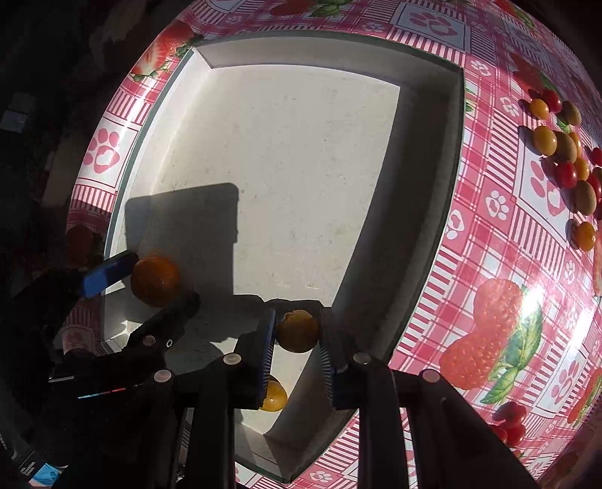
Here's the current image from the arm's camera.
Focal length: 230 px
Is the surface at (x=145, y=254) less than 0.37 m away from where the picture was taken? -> yes
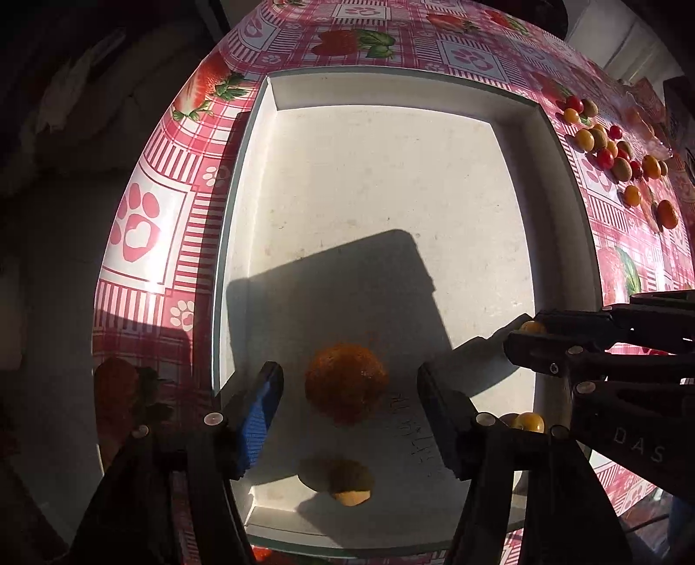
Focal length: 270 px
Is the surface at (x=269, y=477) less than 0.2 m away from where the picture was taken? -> yes
